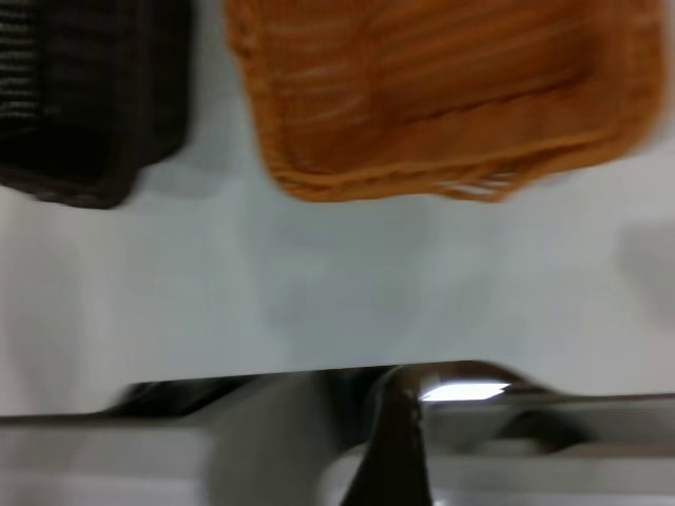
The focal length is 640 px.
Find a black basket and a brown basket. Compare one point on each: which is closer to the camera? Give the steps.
Black basket: pixel (95, 94), depth ≈ 51.6 cm
Brown basket: pixel (458, 99), depth ≈ 38.3 cm
Comparison: 38.3 < 51.6
Answer: brown basket
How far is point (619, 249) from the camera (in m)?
0.357
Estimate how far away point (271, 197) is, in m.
0.467
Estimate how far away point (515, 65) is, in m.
0.365
